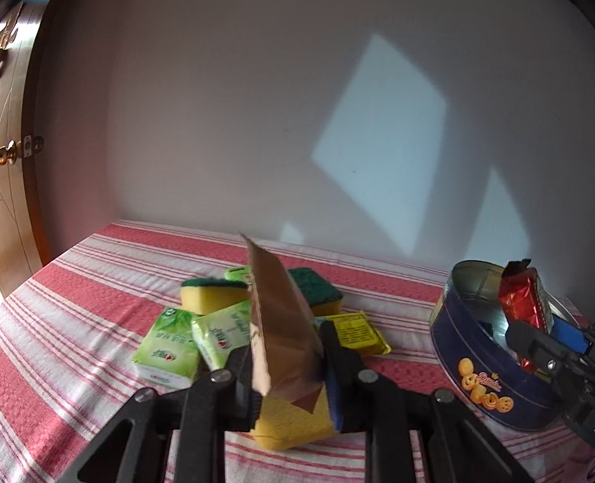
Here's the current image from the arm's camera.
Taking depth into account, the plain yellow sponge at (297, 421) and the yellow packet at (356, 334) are 11 centimetres apart.
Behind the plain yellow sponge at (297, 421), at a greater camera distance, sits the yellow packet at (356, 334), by 9 centimetres.
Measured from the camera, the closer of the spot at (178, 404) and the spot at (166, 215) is the spot at (178, 404).
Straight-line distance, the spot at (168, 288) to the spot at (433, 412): 30 centimetres.
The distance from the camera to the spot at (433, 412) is 5 centimetres.
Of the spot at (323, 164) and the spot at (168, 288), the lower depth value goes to the spot at (168, 288).
